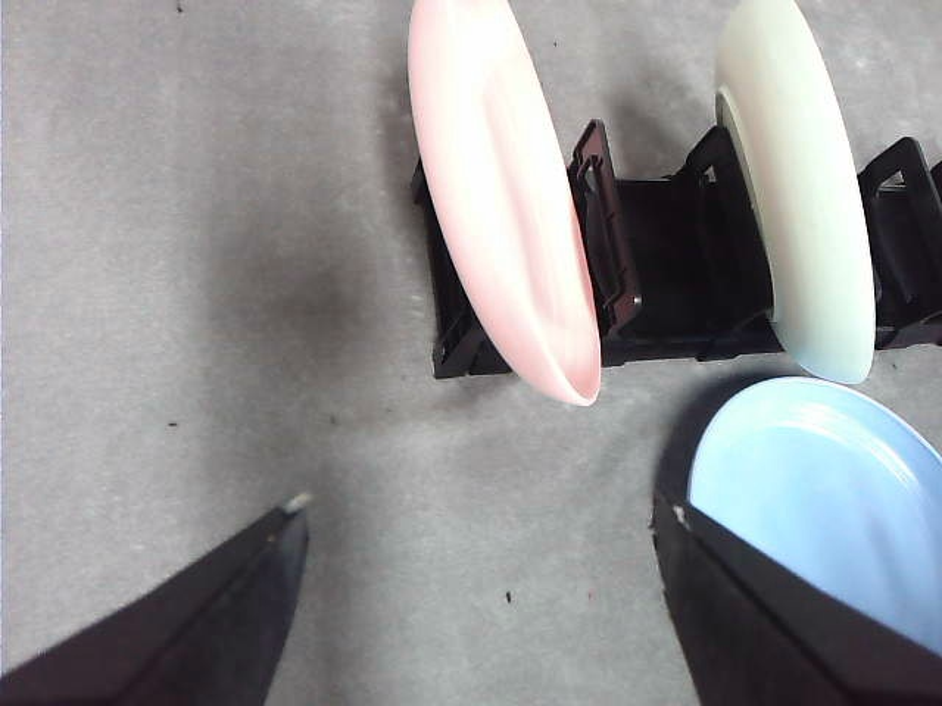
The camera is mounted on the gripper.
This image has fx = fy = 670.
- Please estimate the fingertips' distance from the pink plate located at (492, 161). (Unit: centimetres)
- 14.2 centimetres
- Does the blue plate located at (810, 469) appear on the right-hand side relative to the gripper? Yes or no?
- Yes
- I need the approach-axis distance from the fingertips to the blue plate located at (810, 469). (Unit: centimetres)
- 23.8 centimetres
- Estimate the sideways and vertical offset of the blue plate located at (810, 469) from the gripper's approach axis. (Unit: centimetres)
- 19.0 centimetres right / 12.9 centimetres down
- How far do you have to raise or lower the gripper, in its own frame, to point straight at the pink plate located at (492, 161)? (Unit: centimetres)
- 5.3 centimetres up
